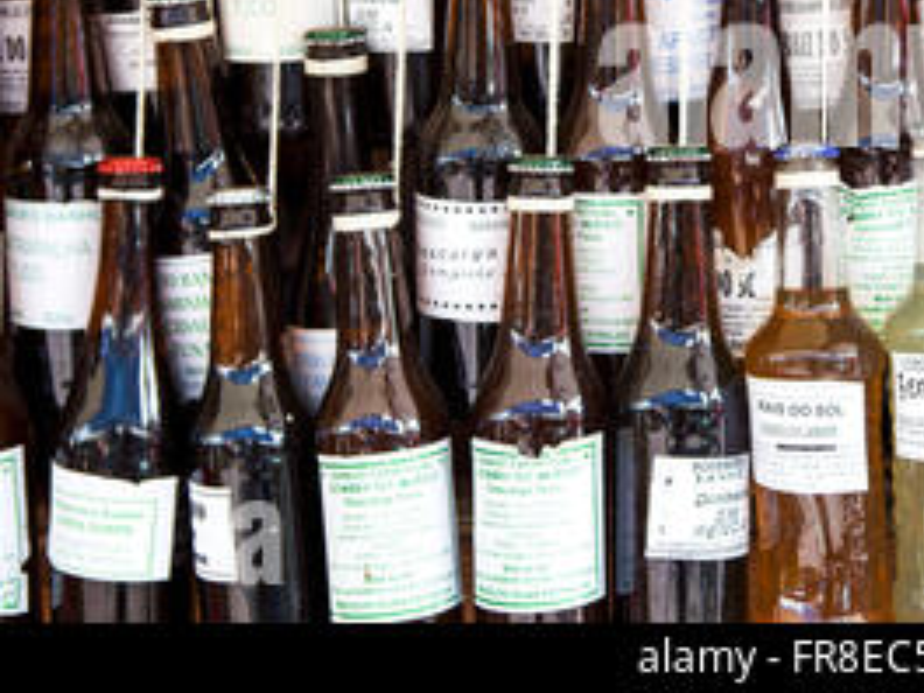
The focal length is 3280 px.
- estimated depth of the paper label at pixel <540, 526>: 1.43 m
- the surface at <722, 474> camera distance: 1.45 m
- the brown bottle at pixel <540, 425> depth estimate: 1.44 m
